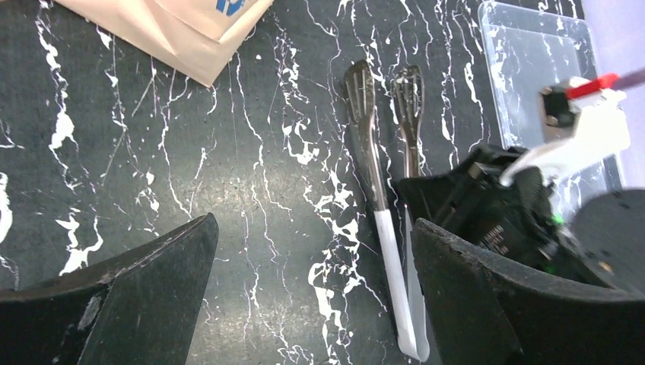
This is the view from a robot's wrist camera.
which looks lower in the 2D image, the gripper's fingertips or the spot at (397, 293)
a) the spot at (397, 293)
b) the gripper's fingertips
a) the spot at (397, 293)

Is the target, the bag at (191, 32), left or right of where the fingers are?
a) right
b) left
b) left

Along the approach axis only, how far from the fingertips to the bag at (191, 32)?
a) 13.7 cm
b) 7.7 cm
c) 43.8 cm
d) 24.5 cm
a) 13.7 cm

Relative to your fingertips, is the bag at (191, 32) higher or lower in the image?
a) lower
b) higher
b) higher

